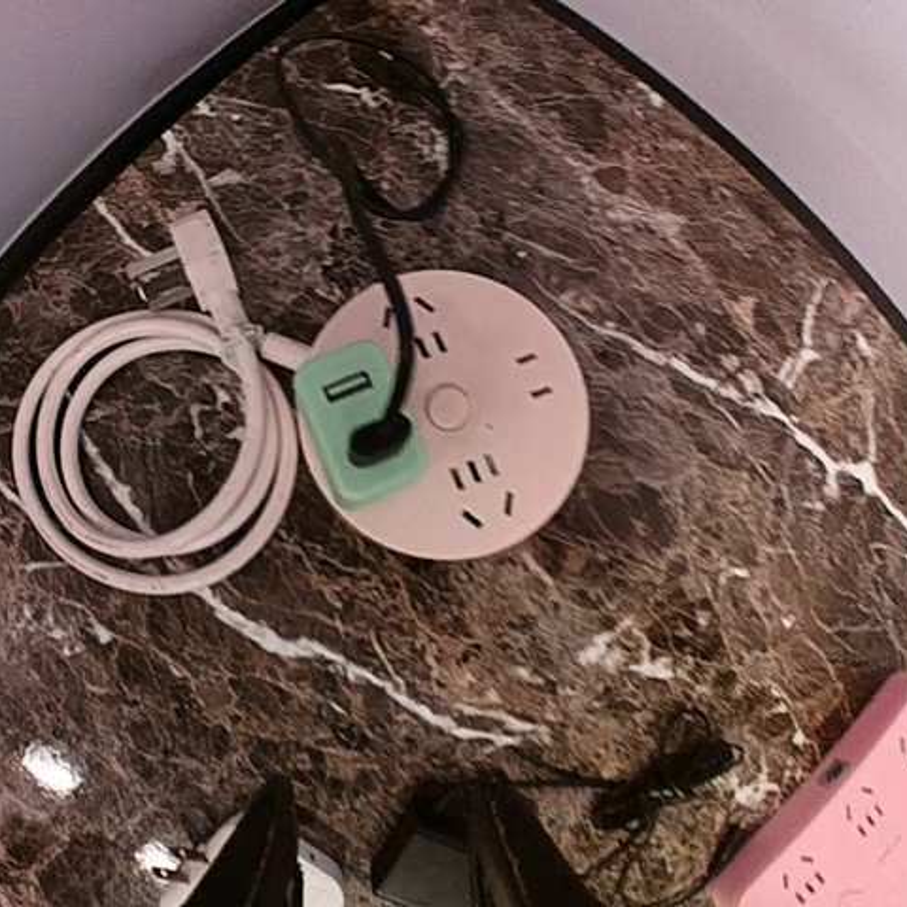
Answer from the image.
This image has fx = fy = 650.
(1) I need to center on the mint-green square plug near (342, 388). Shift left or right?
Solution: Left.
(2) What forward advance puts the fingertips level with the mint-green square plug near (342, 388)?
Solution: Around 9.9 centimetres.
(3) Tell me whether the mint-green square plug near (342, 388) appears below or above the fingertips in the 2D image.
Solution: Above.
